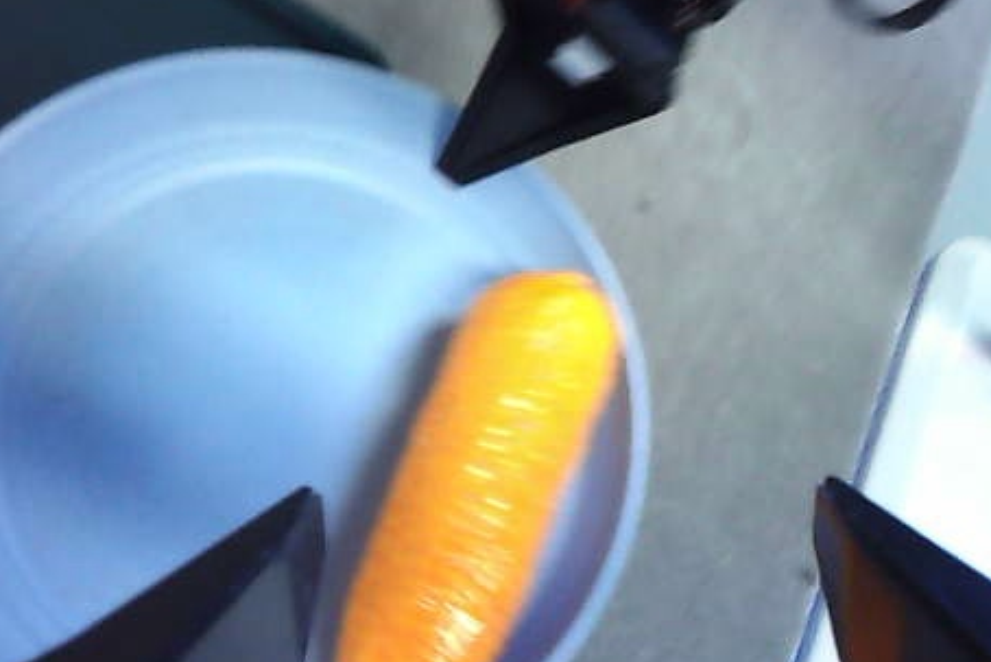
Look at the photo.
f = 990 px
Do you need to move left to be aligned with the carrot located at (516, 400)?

yes

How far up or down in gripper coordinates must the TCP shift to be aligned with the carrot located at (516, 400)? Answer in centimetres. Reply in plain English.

The up/down move of the end effector in its own frame that lines it up with the carrot located at (516, 400) is 6.3 centimetres down.

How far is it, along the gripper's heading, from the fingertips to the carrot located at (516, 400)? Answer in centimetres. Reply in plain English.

In the pointing direction, the distance still to close between the jaws and the carrot located at (516, 400) is 14.8 centimetres.

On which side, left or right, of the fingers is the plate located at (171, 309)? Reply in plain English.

The plate located at (171, 309) is positioned to the gripper's left.

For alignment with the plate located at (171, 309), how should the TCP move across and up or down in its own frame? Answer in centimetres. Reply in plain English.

In the gripper's frame, pointing the fingers straight at the plate located at (171, 309) calls for a shift of 12.0 centimetres left and 4.3 centimetres down.

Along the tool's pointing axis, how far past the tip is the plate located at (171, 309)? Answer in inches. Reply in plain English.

The forward offset of the plate located at (171, 309) from the gripper's fingertips along the tool axis is 6.6 inches.

